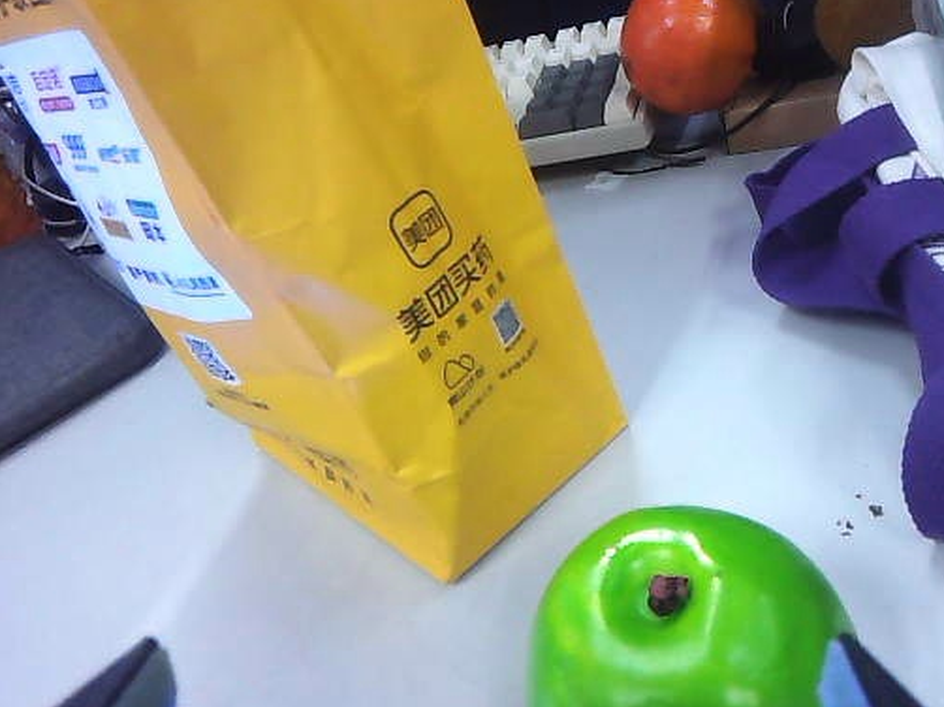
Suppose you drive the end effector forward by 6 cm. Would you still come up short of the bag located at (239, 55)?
Yes.
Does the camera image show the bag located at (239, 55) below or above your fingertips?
Above.
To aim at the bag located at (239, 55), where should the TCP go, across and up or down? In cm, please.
7.5 cm to the left, 2.8 cm up.
